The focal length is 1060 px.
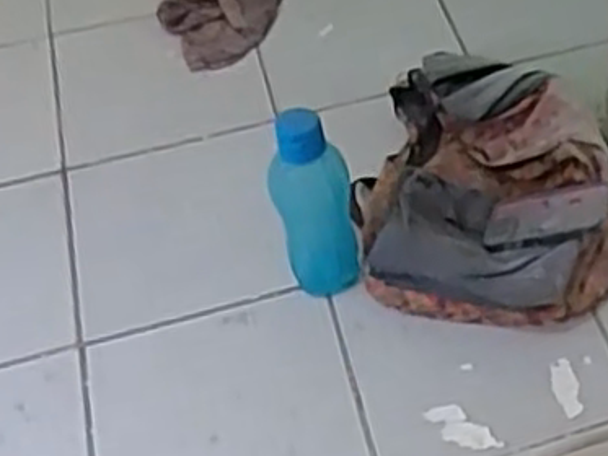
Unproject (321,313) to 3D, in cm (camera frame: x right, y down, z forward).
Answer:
(2.4, 11.1, 139.5)

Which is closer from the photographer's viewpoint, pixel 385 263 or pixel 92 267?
pixel 385 263

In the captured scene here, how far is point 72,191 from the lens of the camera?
161.1cm

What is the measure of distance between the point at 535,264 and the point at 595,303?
11.2 centimetres

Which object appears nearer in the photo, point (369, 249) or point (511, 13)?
point (369, 249)

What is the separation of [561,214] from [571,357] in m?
0.177

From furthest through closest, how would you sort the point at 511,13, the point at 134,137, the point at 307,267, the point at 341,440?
1. the point at 511,13
2. the point at 134,137
3. the point at 307,267
4. the point at 341,440

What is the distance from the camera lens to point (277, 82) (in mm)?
1710

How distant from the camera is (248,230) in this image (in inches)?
57.59

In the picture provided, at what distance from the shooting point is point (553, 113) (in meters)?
1.334

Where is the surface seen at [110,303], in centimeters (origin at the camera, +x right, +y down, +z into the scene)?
(-24.8, 9.8, 145.6)

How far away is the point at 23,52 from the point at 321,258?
0.712 meters

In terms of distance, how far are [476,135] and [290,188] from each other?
0.300 meters

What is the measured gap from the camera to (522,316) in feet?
4.136

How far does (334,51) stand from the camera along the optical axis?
5.638ft

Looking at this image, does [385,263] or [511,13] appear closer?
[385,263]

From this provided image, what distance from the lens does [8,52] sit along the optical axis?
180.8cm

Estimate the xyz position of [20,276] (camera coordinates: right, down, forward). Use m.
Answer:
(-0.378, 0.064, 1.533)

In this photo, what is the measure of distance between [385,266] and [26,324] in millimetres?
481

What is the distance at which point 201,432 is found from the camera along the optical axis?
130.6cm

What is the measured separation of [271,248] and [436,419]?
13.21 inches

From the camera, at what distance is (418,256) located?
1310 millimetres

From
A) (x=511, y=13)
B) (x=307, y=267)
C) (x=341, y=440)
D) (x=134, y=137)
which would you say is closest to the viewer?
(x=341, y=440)
